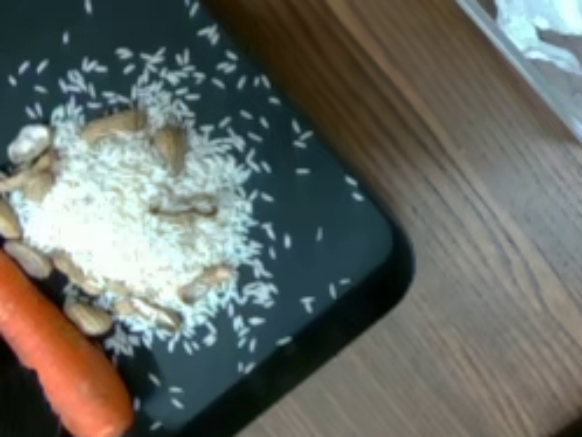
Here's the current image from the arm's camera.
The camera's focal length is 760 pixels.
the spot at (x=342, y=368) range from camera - 0.364 m.
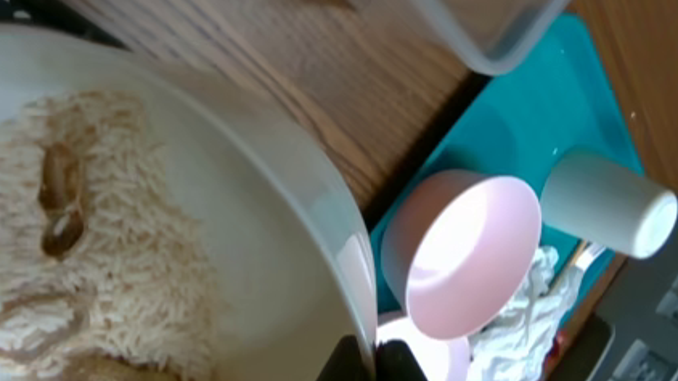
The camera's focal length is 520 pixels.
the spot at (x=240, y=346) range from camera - 0.138 m.
